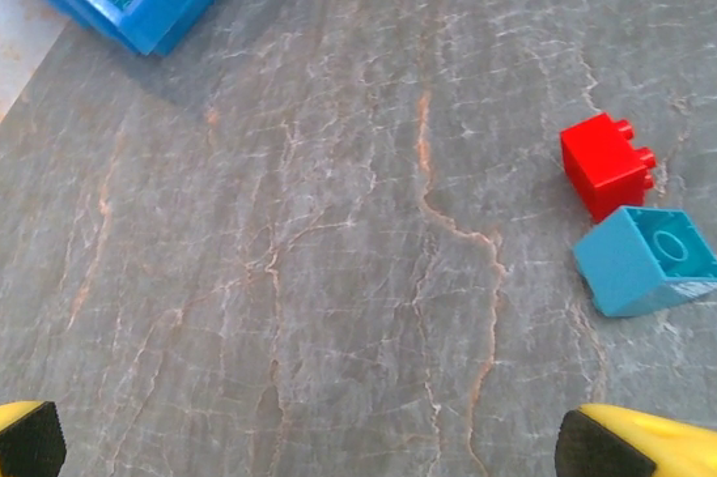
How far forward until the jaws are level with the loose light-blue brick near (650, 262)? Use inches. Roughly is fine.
approximately 3 in

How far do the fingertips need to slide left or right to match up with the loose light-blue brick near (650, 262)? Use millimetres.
right 117 mm

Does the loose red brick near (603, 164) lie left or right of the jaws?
right

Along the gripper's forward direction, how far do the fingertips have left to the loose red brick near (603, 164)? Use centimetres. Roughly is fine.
approximately 12 cm

